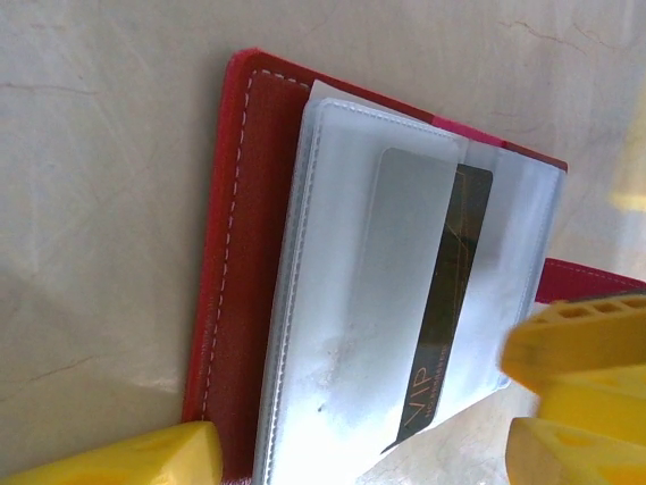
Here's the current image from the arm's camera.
Relative to the TCP, is the red cover at (266, 90) off to the right? (yes/no) -> No.
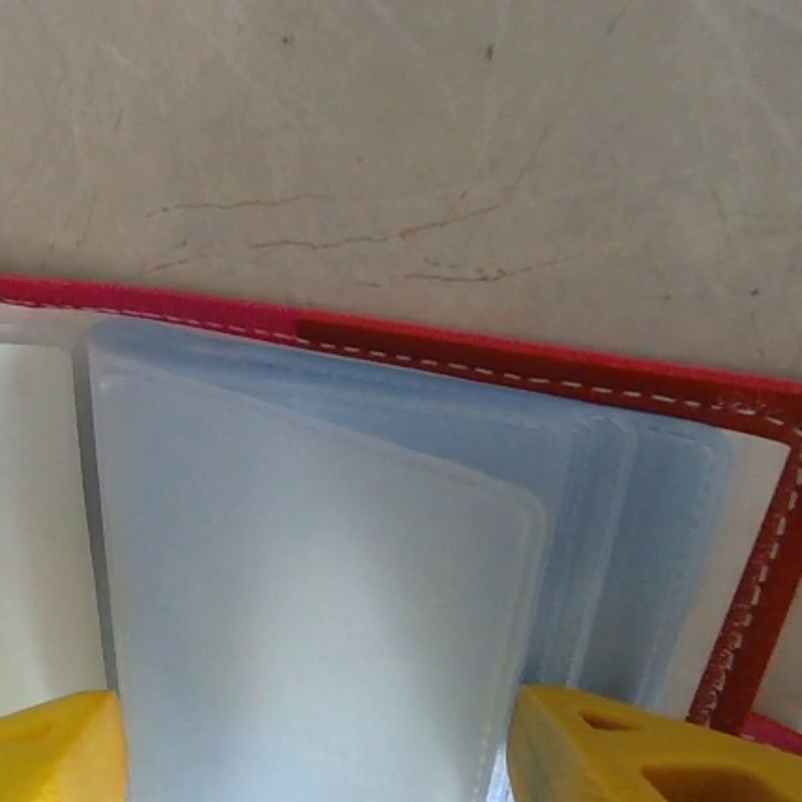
Relative to the TCP, is the red card holder at (791, 413) off to the right? (yes/no) -> Yes.
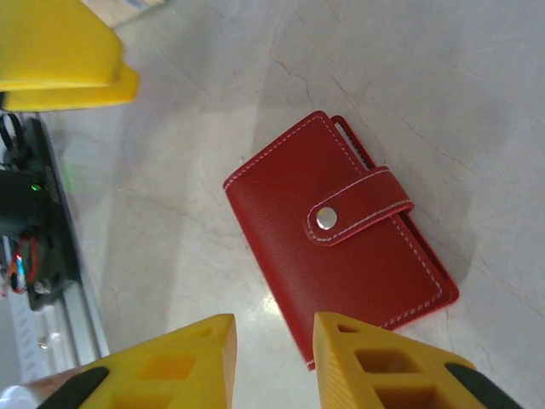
Relative to the TCP, is the red cover at (370, 268) off to the right? (yes/no) -> Yes.
